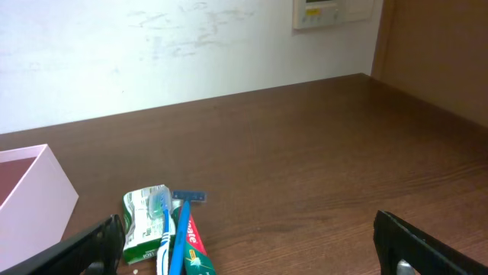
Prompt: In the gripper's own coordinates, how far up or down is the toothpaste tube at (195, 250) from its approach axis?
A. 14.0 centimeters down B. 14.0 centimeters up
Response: A.

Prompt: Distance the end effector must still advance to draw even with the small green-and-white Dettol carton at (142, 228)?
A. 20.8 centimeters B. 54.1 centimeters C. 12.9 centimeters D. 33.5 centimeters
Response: C.

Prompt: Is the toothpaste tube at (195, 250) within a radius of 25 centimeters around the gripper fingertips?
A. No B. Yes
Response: B.

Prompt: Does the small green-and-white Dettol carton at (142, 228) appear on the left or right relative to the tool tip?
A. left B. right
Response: A.

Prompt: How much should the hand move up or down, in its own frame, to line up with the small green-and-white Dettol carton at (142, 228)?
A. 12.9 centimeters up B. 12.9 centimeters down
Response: B.

